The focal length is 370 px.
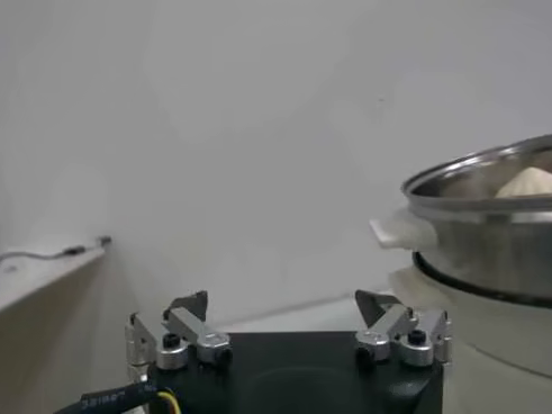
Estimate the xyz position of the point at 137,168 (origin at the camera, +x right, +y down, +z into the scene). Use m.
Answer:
(-0.253, -0.071, 0.665)

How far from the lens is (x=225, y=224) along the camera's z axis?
67.1 cm

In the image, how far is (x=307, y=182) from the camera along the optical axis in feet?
2.132

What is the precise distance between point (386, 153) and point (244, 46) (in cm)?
29.8

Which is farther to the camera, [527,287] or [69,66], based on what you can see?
[69,66]

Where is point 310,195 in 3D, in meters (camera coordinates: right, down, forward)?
(0.060, -0.020, 0.653)

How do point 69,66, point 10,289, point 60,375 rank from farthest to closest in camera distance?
1. point 60,375
2. point 69,66
3. point 10,289

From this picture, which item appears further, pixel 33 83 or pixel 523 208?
pixel 33 83

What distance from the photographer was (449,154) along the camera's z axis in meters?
0.625

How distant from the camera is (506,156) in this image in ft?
1.432

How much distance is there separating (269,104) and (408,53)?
9.37 inches

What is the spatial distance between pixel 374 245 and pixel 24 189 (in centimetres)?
66.5

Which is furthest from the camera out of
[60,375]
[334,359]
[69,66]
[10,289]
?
[60,375]

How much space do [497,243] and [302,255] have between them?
434 millimetres

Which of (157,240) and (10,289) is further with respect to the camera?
(157,240)

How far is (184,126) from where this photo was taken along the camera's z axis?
0.647 meters

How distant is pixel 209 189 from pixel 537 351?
0.521 meters

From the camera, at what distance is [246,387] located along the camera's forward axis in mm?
135

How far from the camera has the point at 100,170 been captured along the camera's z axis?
67.0 centimetres

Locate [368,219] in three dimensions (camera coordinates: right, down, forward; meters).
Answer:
(0.160, 0.023, 0.653)

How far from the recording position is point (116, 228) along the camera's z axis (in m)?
0.685

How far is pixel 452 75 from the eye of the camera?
60.2 cm

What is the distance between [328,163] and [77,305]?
1.830 feet
